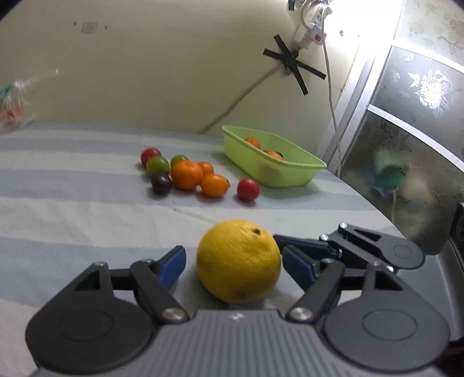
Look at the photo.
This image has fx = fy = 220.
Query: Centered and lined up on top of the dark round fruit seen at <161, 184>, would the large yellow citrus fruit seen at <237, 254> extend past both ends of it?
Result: Yes
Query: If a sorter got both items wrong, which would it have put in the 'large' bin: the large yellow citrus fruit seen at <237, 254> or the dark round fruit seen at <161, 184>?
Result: The dark round fruit
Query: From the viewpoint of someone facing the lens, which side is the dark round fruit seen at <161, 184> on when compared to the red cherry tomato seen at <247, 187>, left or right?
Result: Right
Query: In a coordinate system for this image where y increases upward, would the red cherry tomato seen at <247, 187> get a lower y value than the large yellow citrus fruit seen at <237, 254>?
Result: No
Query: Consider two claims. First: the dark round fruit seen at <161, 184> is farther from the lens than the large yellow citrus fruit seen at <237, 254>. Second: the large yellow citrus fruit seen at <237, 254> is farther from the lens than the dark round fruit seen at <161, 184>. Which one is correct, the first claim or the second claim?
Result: The first claim
